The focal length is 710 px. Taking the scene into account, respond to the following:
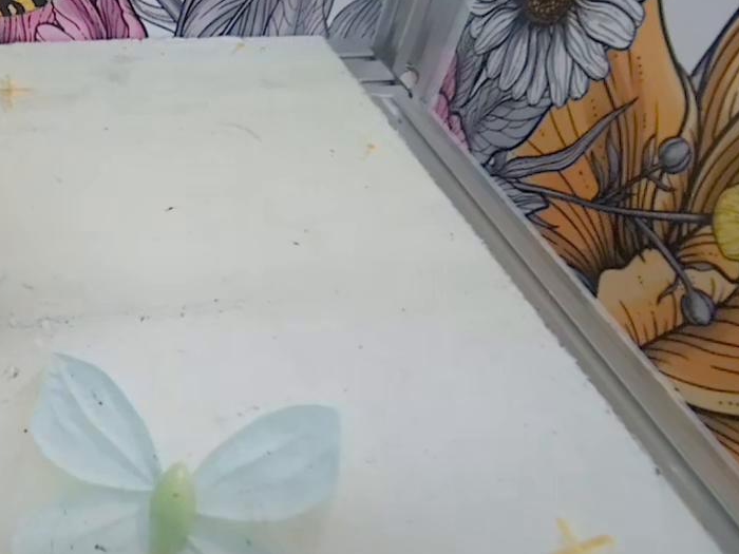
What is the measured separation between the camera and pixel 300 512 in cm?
22.6

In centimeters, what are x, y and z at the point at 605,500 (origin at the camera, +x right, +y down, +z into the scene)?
(6.8, 6.6, 27.1)

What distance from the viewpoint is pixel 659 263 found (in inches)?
15.59

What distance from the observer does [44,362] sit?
228mm

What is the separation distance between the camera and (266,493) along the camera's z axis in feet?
0.743

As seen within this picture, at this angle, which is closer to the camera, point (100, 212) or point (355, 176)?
point (100, 212)

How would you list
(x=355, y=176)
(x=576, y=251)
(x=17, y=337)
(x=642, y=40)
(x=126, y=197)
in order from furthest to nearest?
1. (x=576, y=251)
2. (x=642, y=40)
3. (x=355, y=176)
4. (x=126, y=197)
5. (x=17, y=337)

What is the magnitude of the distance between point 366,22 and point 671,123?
0.202 meters

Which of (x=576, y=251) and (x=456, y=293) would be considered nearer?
(x=456, y=293)

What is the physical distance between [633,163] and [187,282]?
9.06 inches

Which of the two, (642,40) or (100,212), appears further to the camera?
(642,40)

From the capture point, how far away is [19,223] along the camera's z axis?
270 mm

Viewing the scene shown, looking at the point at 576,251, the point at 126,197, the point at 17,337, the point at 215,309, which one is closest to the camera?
the point at 17,337

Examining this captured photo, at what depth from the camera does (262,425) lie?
0.798ft

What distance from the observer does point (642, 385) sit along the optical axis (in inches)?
15.34

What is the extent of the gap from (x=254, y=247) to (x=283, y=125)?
97 millimetres

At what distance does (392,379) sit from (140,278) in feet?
0.325

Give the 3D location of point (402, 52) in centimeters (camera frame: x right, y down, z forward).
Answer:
(1.6, -13.8, 50.6)

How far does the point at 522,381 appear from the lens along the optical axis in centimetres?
29.7

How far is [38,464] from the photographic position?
0.203 m

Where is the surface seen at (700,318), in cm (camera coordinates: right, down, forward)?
(13.1, 1.6, 38.3)

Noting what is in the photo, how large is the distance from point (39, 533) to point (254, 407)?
8.4 cm

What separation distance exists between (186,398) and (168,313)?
3.7cm
